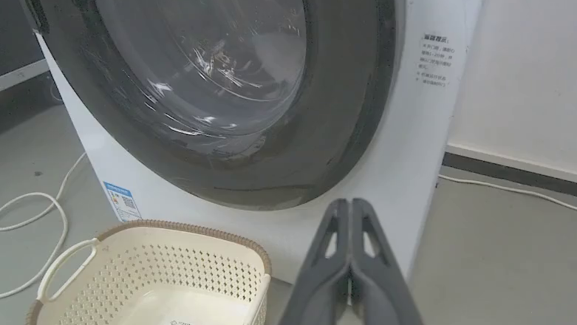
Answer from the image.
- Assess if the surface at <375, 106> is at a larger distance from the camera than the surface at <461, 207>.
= no
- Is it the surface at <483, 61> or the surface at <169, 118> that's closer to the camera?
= surface at <169, 118>
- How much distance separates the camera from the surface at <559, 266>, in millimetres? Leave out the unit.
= 678
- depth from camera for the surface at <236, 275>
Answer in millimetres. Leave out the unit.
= 634
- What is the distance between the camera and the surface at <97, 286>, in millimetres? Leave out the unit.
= 614
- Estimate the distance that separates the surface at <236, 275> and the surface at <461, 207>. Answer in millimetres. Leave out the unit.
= 568
